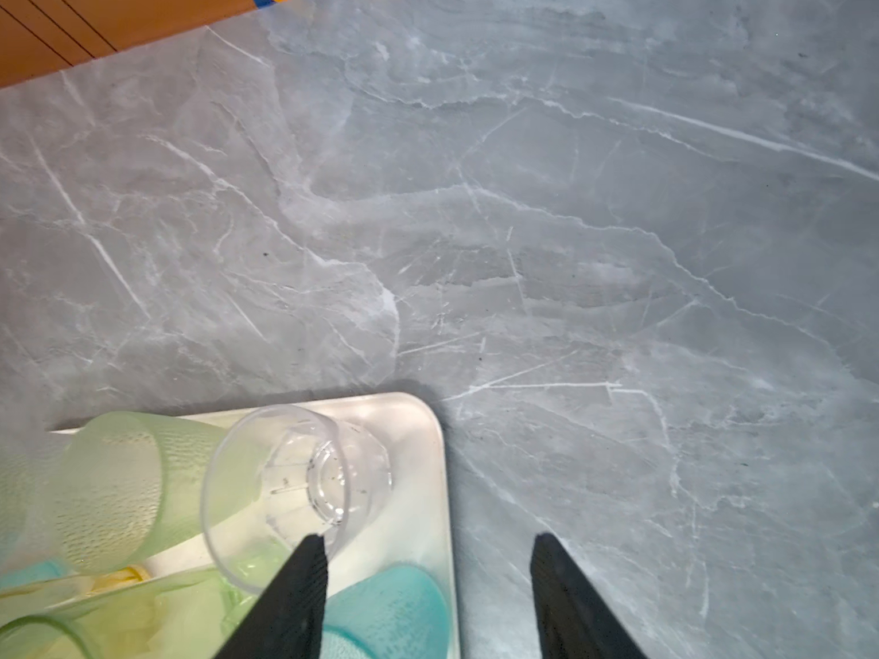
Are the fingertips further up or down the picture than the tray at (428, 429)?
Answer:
down
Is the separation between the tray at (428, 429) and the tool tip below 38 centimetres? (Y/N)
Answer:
Y
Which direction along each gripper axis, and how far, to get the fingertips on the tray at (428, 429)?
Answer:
left: 0.2 centimetres, down: 8.9 centimetres and forward: 15.0 centimetres
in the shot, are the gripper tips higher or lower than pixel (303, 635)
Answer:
higher
